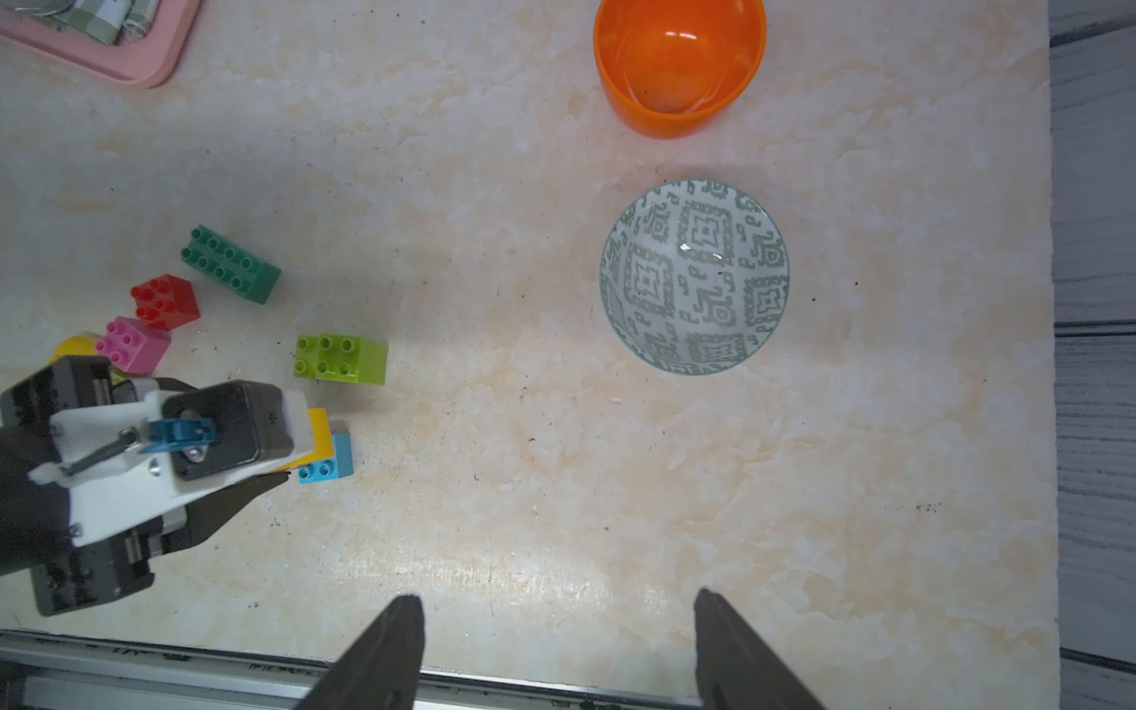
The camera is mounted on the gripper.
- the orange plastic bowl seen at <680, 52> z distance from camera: 11.3 inches
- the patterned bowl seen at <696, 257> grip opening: 4.5 inches
